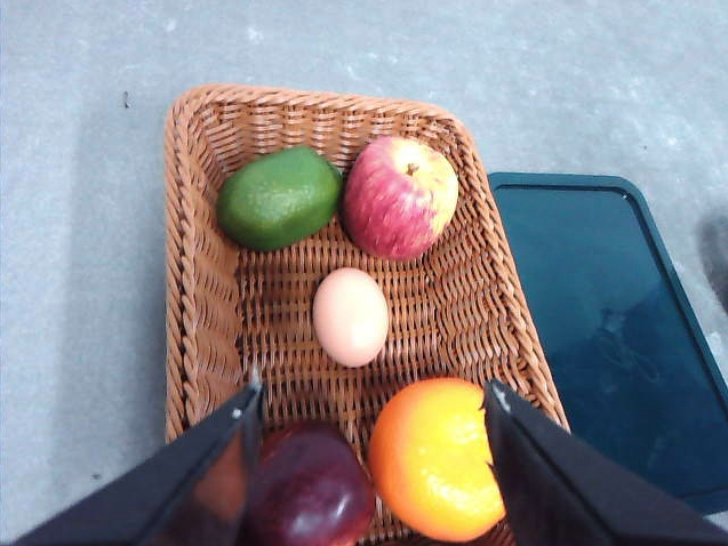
> Guess how far pixel (654, 65) is from the lens. No need to be exact.
Looks like 583 millimeters.
> How far back from the lens is pixel (170, 355)? No need to be exact.
It's 243 millimeters away.
> Checking: how far is pixel (430, 318) from my camera right now? No need to be exact.
It's 346 millimeters away.
> Please tell me the depth of pixel (584, 181) as seen from the camera. No need to be exact.
I'd say 453 millimeters.
